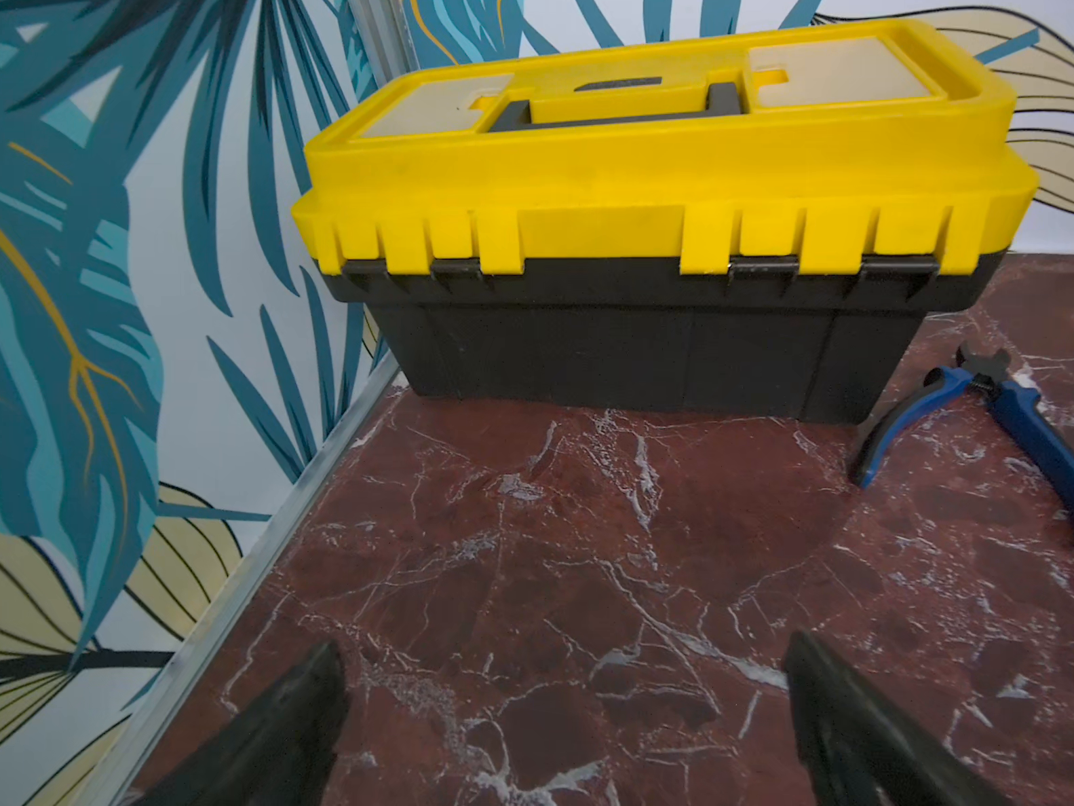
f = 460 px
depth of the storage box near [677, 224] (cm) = 20.9
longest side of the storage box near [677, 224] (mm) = 333
